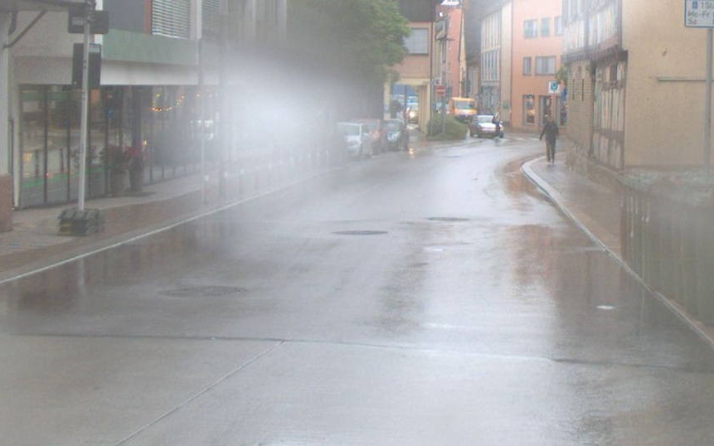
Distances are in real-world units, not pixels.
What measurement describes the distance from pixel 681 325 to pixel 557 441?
18.4 feet

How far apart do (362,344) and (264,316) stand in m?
1.55

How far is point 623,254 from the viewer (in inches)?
667

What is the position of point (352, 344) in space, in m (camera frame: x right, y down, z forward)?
(-0.03, 0.82, 9.61)

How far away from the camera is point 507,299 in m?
12.7

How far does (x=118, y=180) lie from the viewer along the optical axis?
30901mm

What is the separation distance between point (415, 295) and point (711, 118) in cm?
1838

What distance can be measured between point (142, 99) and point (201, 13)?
255cm

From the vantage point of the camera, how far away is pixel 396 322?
11023 millimetres

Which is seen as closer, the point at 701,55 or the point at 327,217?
the point at 327,217

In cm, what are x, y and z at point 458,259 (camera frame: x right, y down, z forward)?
(122, 41, 1613)

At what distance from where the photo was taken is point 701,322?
36.2 ft

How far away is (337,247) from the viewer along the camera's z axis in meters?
17.7

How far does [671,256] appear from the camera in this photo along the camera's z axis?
41.7 ft

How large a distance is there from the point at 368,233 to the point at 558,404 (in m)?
12.0

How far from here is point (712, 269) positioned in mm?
10866

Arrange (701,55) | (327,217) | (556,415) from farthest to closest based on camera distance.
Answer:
(701,55) > (327,217) > (556,415)

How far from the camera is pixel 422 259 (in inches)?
629

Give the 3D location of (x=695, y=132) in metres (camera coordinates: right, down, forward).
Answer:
(7.62, -1.93, 29.73)

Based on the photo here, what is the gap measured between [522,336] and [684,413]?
284 centimetres

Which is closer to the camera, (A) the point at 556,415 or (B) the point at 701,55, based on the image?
(A) the point at 556,415

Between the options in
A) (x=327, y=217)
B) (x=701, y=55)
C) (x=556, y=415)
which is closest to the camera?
(x=556, y=415)
